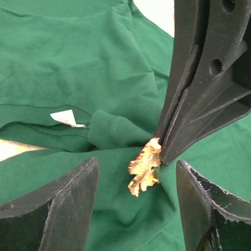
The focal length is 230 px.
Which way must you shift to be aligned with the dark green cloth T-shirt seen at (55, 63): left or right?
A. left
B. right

A. left

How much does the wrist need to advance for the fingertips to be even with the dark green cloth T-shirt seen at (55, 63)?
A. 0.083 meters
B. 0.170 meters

B. 0.170 meters

